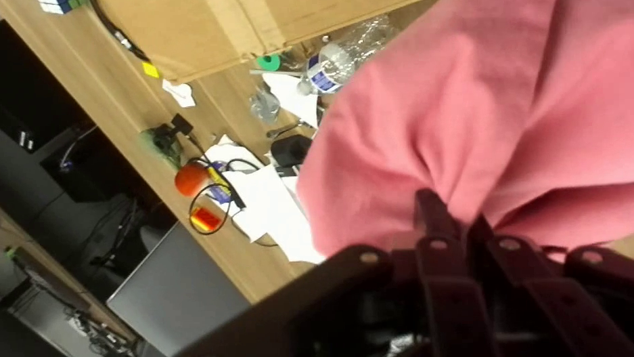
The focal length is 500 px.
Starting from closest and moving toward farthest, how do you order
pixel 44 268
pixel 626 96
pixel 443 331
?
1. pixel 443 331
2. pixel 626 96
3. pixel 44 268

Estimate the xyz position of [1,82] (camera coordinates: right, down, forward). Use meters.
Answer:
(-1.370, -0.422, 2.264)

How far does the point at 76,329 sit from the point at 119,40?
2.592 metres

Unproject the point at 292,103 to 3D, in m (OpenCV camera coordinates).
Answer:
(-0.041, -0.130, 0.867)

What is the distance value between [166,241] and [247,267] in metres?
0.338

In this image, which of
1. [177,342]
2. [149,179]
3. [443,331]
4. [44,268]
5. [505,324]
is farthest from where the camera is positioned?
[44,268]

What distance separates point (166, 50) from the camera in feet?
1.738

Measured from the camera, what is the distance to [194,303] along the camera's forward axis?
1676mm

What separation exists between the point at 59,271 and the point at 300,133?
2.261m

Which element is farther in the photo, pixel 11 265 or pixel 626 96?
pixel 11 265

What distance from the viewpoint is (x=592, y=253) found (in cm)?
11.8

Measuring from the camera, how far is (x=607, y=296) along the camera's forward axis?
10.9 cm

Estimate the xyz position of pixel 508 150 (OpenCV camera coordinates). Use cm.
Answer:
(5.5, -0.8, 13.9)

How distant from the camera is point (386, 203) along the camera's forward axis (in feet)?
0.544

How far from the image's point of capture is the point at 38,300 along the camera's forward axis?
9.829ft

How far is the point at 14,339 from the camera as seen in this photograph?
2653 mm

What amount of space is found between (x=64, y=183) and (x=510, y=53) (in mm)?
2993

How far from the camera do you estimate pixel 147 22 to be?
51.5 centimetres

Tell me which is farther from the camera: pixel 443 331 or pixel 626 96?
pixel 626 96

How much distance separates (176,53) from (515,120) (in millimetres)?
448

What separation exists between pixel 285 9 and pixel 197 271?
1403 mm

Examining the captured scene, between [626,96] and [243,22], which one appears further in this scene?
[243,22]

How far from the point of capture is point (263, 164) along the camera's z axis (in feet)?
3.495
